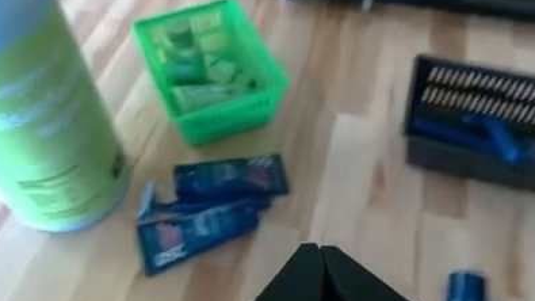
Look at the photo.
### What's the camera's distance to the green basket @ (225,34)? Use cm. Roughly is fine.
49

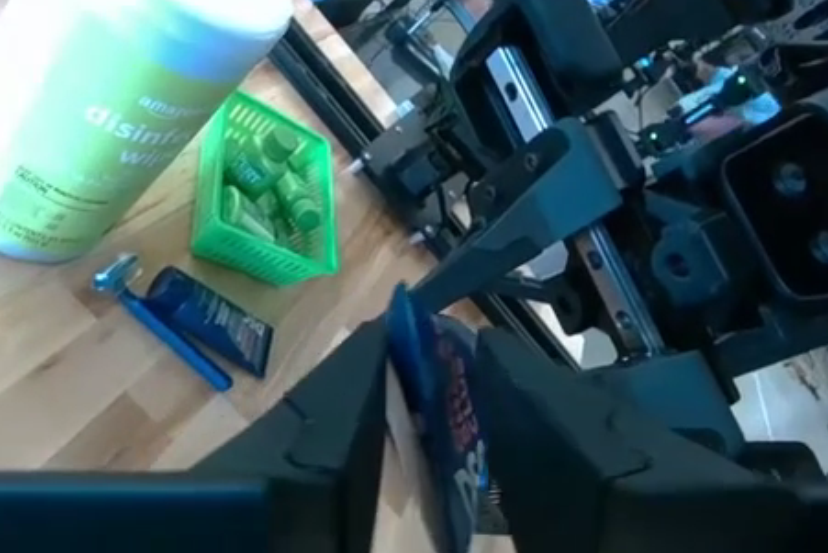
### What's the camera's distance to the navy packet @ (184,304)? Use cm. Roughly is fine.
41

